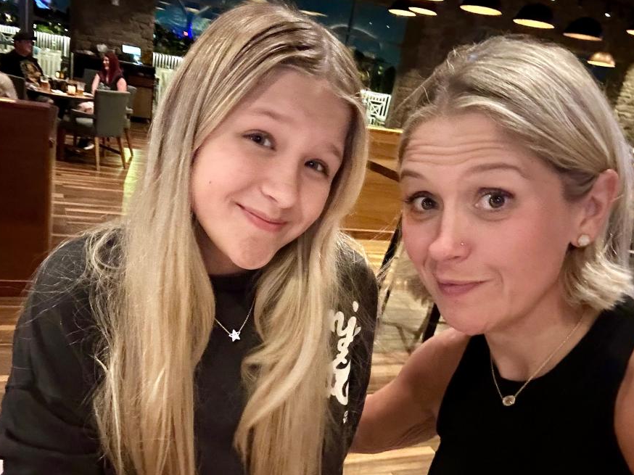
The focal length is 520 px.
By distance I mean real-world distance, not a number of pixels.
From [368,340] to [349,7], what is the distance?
10.2 m

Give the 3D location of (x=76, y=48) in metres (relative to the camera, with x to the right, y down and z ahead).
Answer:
(-4.23, -3.33, 9.27)

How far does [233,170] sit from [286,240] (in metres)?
0.20

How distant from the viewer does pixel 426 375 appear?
48.7 inches

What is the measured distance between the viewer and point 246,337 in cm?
113

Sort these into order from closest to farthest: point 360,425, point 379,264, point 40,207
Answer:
point 360,425 → point 40,207 → point 379,264

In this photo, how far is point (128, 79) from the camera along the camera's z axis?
9.23 metres

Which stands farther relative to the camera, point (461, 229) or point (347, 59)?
point (347, 59)

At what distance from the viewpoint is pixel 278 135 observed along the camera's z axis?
967 millimetres

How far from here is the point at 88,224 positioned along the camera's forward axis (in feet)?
14.3

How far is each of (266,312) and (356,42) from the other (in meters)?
10.3

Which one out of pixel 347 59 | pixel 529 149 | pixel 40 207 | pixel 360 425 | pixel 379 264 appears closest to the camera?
pixel 529 149

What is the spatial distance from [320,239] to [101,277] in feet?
1.53

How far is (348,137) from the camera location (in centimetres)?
111

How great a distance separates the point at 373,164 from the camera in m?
3.52

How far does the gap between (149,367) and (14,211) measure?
263 centimetres

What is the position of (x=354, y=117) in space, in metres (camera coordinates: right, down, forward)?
(0.08, -0.25, 1.09)

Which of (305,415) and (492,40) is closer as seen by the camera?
(492,40)

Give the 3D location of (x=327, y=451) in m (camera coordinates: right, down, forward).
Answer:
(0.03, 0.51, 1.24)

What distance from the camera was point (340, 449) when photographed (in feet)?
4.12

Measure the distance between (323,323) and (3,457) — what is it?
645mm

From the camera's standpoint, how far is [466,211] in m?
0.89
